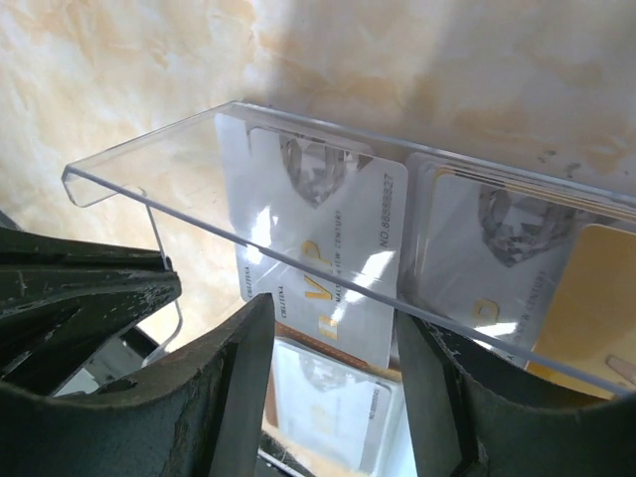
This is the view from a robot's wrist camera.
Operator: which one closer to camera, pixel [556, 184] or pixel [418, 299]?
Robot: pixel [556, 184]
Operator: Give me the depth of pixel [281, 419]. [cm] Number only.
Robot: 24.1
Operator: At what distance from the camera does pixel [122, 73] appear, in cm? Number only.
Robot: 17.9
